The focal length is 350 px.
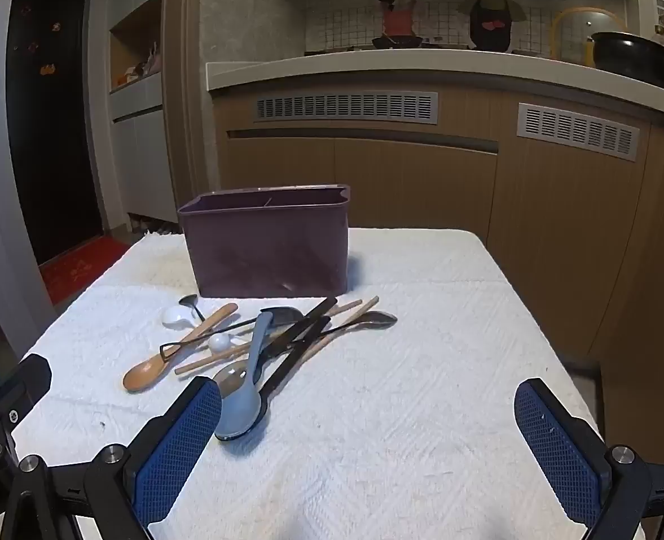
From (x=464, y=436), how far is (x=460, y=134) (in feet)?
2.36

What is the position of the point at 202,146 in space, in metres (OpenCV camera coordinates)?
(-0.467, -0.436, 1.126)

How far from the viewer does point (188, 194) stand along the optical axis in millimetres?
1174

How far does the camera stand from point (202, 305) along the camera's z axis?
0.39 meters

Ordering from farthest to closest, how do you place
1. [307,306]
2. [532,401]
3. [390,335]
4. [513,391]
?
[307,306]
[390,335]
[513,391]
[532,401]

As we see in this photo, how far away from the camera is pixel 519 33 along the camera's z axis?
0.94 meters

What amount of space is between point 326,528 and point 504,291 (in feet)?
1.08

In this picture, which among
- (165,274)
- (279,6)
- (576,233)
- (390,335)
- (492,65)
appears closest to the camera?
(390,335)

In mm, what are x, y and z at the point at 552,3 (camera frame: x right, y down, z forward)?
(778, -1004, 801)

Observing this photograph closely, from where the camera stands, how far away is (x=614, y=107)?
50.6 centimetres

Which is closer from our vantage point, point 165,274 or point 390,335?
point 390,335

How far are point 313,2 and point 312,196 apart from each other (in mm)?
1479

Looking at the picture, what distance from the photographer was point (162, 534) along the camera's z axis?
0.15m

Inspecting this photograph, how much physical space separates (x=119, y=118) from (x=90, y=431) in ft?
7.29

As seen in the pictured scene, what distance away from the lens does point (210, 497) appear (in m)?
0.18

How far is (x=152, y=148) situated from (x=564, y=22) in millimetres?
2047

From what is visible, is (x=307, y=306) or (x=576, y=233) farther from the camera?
(x=576, y=233)

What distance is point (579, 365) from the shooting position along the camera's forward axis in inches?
31.39

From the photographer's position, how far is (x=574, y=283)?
72.4cm

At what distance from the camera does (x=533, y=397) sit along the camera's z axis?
0.09 meters

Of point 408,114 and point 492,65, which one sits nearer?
point 492,65

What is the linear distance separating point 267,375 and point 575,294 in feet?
2.67

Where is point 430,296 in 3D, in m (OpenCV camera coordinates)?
(0.110, 0.030, 0.378)
